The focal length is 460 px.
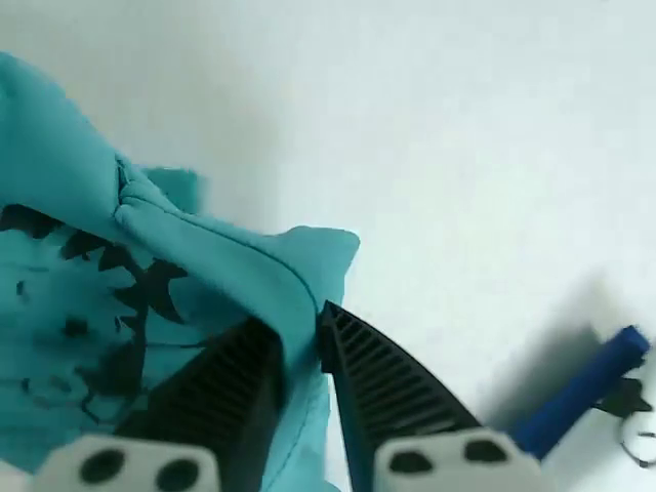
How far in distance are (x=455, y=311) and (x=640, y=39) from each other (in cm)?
18.6

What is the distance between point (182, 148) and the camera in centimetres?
24.4

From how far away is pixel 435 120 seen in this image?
0.832 ft

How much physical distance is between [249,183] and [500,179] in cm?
13.7

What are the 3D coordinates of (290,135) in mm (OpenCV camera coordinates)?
(-17, -55, 248)

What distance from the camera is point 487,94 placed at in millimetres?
255

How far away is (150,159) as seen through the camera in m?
0.243

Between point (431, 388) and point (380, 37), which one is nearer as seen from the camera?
point (431, 388)

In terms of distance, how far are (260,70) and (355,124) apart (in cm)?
5.8

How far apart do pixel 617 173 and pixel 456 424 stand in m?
0.237

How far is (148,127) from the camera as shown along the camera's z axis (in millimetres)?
243

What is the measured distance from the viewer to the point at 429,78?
252mm

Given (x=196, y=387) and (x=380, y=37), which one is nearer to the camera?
(x=196, y=387)

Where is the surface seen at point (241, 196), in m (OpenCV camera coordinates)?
(-0.043, -0.023, 0.247)

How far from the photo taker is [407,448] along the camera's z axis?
7.7 cm

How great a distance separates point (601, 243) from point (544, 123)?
0.245 ft

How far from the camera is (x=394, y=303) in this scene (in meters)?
0.255

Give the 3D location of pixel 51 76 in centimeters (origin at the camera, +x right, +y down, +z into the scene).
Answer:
(-14.0, -8.4, 24.1)

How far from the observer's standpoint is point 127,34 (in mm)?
243

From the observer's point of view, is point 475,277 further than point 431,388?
Yes
